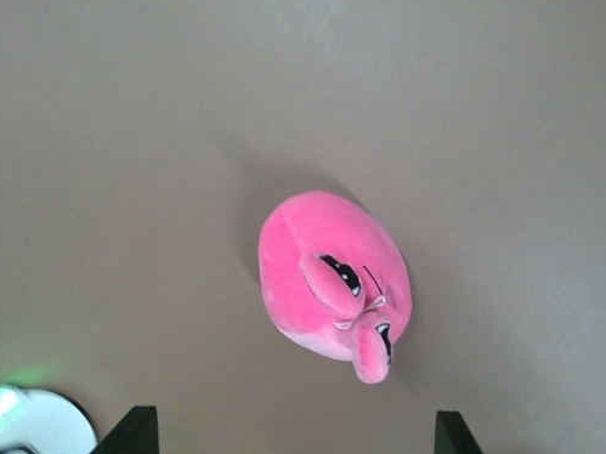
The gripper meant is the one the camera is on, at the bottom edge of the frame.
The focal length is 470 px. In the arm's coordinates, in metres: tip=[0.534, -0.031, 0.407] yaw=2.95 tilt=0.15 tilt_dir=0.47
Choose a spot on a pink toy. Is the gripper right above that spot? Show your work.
Pink toy: at (335, 281)
Going straight down, the gripper lands at: (345, 292)
Error right in the picture ≈ -0.009 m
Error up in the picture ≈ 0.008 m
Picture right, in the arm's axes = (cos(yaw), sin(yaw)) = (cos(2.95), sin(2.95)) = (-0.982, 0.190)
Picture up, in the arm's axes = (-sin(yaw), cos(yaw)) = (-0.190, -0.982)
Move = error right × picture right + error up × picture up = -0.009 × (-0.982, 0.190) + 0.008 × (-0.190, -0.982) = (0.007, -0.010) m
Goal = tip + move = (0.534, -0.031) + (0.007, -0.010) = (0.541, -0.041) m
Distance to move = √(0.007² + (-0.010)²) = 0.012 m
Lined up (within 0.02 m)? 0.012 < 0.02, so yes
